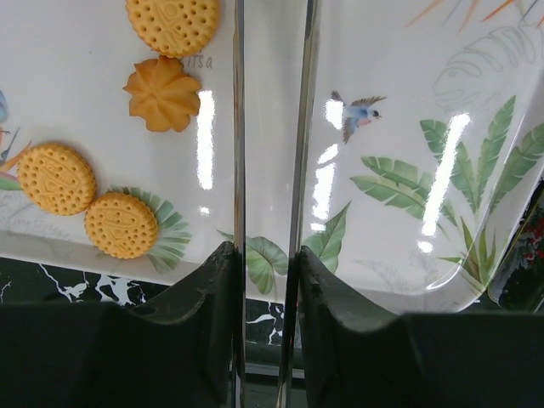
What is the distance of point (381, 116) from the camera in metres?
0.19

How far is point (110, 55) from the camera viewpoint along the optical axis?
0.19 m

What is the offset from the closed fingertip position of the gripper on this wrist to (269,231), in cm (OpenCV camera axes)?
(-0.1, -0.3, 7.5)

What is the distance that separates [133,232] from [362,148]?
156mm

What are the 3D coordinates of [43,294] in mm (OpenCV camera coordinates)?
(-184, 70, 262)

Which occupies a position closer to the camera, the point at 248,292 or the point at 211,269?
the point at 211,269

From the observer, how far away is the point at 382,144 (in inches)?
7.85

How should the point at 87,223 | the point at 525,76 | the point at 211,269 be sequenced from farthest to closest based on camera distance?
the point at 87,223
the point at 525,76
the point at 211,269

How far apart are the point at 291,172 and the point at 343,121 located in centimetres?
4.3

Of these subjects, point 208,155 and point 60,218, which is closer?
point 208,155

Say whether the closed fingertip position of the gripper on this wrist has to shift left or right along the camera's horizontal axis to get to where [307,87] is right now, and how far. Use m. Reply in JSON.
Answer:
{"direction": "right", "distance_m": 0.021}

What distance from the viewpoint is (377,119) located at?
0.19 m

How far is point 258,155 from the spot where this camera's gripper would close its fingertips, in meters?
0.08

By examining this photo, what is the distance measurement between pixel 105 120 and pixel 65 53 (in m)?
0.04

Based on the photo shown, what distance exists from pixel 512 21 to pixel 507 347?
21.0 centimetres

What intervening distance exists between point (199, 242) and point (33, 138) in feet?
0.41

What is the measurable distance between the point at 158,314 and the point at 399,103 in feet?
0.58

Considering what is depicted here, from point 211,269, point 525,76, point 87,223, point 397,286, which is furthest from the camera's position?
point 397,286

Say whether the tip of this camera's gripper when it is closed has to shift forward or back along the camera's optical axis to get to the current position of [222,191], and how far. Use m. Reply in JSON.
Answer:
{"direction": "forward", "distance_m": 0.066}

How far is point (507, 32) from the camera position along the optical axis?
177 millimetres

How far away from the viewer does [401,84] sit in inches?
7.36

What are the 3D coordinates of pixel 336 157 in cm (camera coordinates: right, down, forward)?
(3.9, -3.0, 20.3)

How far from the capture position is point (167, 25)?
170 millimetres

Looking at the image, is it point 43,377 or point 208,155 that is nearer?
point 43,377

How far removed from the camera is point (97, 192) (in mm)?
219

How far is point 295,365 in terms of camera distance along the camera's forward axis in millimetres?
273

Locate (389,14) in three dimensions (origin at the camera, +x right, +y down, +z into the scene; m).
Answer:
(0.062, -0.103, 0.175)
